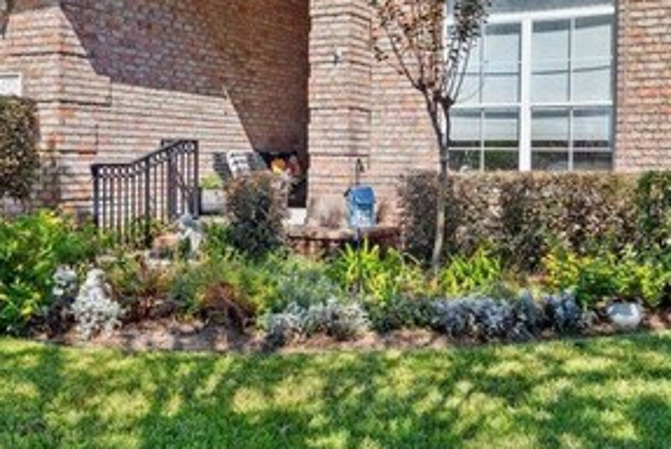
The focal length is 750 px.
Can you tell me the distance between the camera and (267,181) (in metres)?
7.91

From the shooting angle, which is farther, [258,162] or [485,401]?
[258,162]

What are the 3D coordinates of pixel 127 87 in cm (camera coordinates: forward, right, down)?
(1016, -283, -187)

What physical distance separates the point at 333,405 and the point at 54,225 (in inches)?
120

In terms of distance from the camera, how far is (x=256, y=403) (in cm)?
420

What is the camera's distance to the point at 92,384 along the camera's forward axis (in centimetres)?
449

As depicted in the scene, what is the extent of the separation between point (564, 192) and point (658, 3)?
263 cm

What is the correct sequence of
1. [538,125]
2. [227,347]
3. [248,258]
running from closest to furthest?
[227,347], [248,258], [538,125]

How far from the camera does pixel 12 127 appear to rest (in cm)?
849

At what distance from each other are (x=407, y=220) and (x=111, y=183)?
12.3 ft

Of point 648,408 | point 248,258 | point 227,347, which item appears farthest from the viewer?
point 248,258

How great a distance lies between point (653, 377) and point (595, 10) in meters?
5.65

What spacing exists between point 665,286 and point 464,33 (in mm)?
2800

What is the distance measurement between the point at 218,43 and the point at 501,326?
25.8 feet

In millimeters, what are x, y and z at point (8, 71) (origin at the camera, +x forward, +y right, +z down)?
(9454, -4150, -1945)

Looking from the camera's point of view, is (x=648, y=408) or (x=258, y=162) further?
(x=258, y=162)

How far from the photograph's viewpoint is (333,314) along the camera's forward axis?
5538mm

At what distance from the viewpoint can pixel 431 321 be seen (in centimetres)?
567

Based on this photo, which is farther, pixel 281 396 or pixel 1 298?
pixel 1 298

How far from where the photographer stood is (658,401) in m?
4.17

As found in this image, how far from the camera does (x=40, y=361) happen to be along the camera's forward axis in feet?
16.0

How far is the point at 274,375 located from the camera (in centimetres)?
467

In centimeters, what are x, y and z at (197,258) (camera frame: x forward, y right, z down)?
(756, -139, 34)
